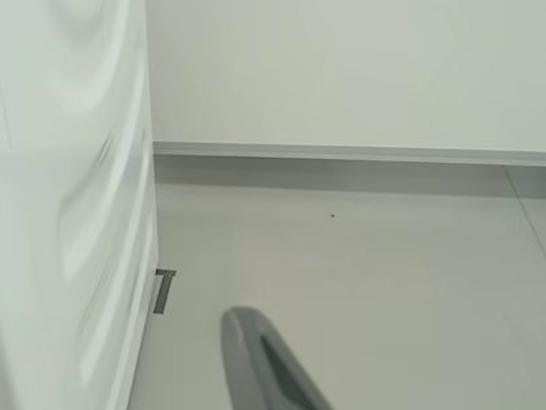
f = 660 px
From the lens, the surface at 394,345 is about 74.5 cm away.
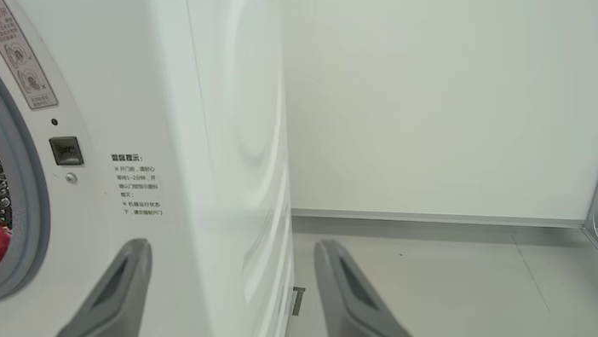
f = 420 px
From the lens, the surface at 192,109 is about 27.7 cm away.
